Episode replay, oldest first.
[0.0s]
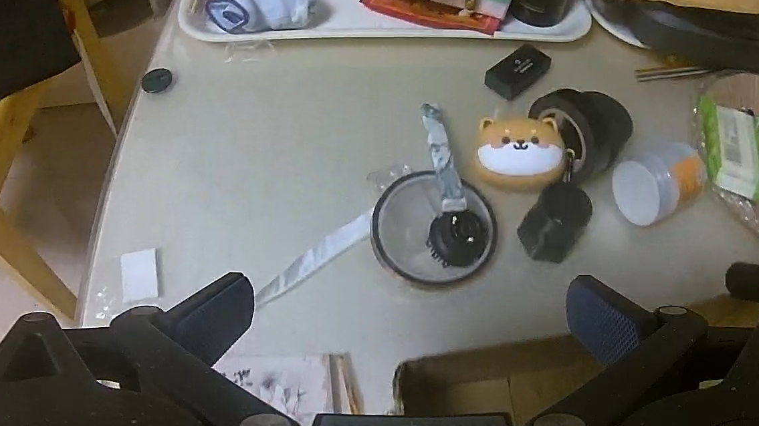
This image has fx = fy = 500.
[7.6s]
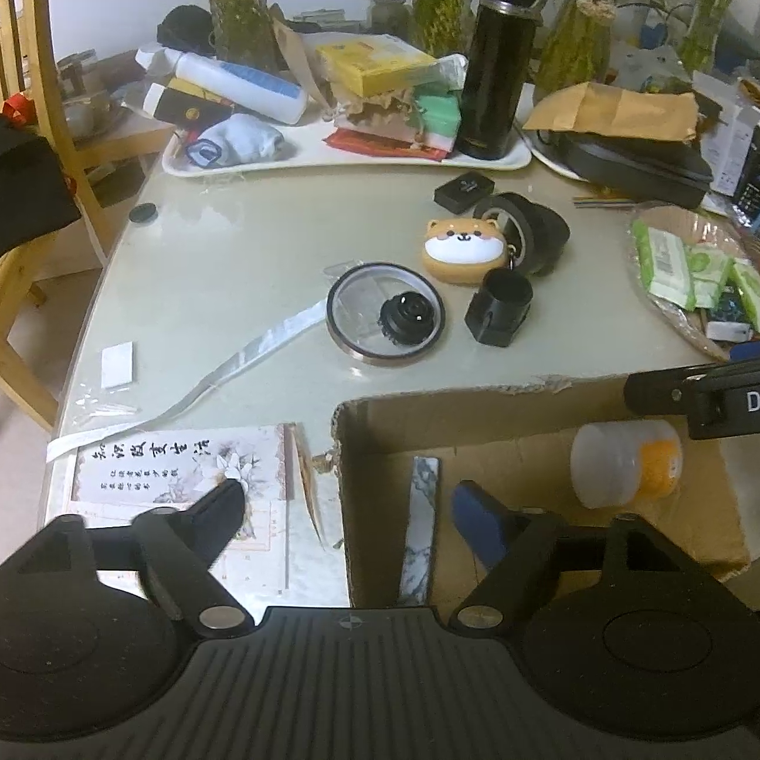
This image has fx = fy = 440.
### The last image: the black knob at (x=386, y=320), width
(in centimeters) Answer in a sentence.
The true width of the black knob at (x=386, y=320) is 4.2 cm.

